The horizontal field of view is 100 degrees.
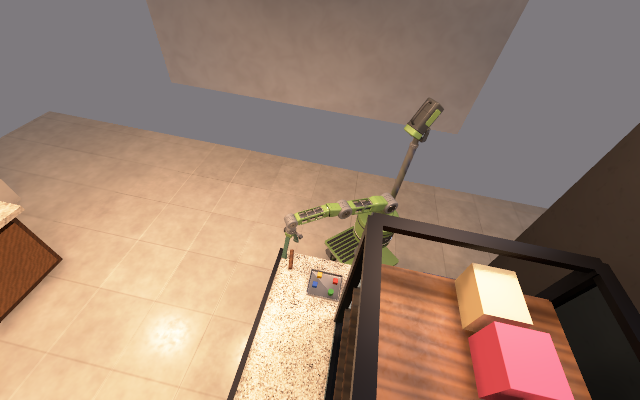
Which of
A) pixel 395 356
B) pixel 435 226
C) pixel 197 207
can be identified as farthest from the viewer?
pixel 197 207

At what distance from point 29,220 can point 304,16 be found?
474.4cm

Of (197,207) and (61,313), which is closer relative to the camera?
(61,313)

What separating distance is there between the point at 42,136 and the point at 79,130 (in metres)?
0.47

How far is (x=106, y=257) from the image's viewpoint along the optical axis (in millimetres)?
2951

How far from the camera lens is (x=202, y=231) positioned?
3.29 metres

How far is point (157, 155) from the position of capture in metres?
4.17

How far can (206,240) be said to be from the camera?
3.21 meters

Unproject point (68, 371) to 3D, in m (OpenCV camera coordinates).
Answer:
(-2.081, 1.419, 2.236)

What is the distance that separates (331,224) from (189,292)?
1.79 m

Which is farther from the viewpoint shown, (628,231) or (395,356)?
(628,231)

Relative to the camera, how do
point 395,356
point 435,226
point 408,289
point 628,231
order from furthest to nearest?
point 628,231 > point 408,289 > point 435,226 > point 395,356

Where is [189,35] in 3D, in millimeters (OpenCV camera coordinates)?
(-2443, -3079, 5059)

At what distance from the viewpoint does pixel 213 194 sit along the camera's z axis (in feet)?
12.22

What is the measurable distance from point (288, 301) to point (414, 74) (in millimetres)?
4550

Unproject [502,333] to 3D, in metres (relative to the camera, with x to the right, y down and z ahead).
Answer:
(0.585, 0.428, 0.867)

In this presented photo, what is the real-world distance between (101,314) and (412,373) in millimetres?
2929

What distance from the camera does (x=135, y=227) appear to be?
10.651ft

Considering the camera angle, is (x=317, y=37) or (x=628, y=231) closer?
(x=628, y=231)

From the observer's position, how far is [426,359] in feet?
3.14

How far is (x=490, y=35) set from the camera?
4.19 meters

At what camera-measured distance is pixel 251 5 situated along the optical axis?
4.52 m

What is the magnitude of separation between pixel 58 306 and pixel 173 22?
192.39 inches
